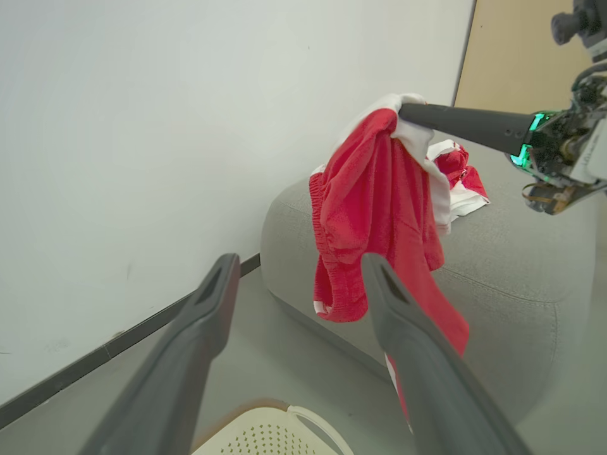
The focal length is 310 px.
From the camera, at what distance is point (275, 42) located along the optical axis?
70.0 centimetres

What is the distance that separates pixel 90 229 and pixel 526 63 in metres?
1.906

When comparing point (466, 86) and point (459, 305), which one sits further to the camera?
point (466, 86)

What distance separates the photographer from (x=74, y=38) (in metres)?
0.437

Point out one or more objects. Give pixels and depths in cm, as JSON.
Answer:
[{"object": "basket", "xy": [269, 432], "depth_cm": 43.4}, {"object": "sofa", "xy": [510, 253], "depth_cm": 40.5}, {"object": "hanging garment", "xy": [370, 208], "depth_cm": 21.0}]

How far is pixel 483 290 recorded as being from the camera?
38.8 cm

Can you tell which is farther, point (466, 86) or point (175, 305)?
point (466, 86)

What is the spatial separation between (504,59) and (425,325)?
6.335ft

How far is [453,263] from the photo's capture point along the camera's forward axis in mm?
413

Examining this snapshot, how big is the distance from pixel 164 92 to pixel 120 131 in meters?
0.107

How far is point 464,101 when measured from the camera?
66.17 inches

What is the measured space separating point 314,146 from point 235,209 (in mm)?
328

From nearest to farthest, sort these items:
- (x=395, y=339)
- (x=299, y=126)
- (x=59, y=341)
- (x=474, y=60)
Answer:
(x=395, y=339) → (x=59, y=341) → (x=299, y=126) → (x=474, y=60)

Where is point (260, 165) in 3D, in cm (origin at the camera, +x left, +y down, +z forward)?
(11.2, -16.2, 80.6)

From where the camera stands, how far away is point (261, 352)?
674 mm

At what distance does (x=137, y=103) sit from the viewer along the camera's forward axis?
53.5 centimetres

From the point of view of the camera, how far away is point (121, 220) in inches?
23.08

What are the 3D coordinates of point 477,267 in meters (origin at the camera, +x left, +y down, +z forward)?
(-0.228, 0.053, 0.401)
